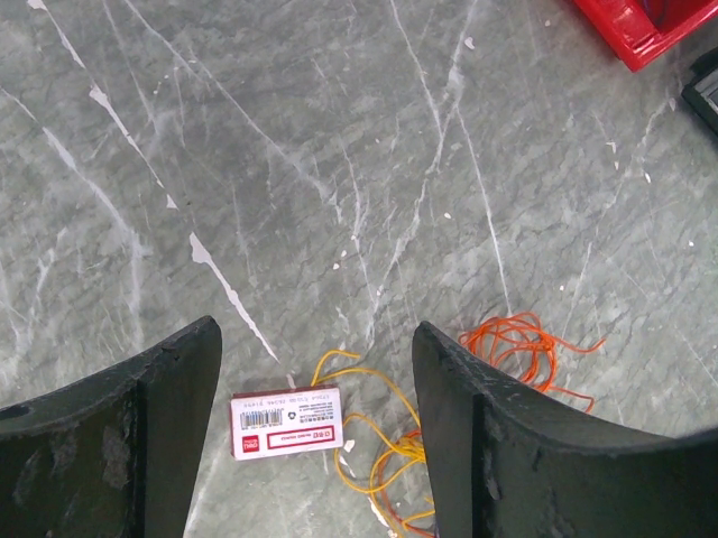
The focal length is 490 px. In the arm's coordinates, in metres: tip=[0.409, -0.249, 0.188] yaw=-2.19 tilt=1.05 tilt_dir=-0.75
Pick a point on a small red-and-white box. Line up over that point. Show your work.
Small red-and-white box: at (285, 420)
Spot straight below the gripper: (269, 336)
Gap right in the picture: about 0.010 m
Gap up in the picture: about -0.053 m
Picture right, in the arm's axes = (cos(yaw), sin(yaw)) = (cos(-2.19), sin(-2.19)) = (-0.580, -0.814)
Picture up, in the arm's axes = (-sin(yaw), cos(yaw)) = (0.814, -0.580)
Move = gap right * picture right + gap up * picture up = 0.010 * (-0.580, -0.814) + (-0.053) * (0.814, -0.580) = (-0.049, 0.023) m
New position = tip + move = (0.409, -0.249) + (-0.049, 0.023) = (0.360, -0.226) m
Distance to move = sqrt((-0.049)^2 + 0.023^2) = 0.054 m
Already lined up (within 0.02 m)? 0.054 >= 0.02, so no
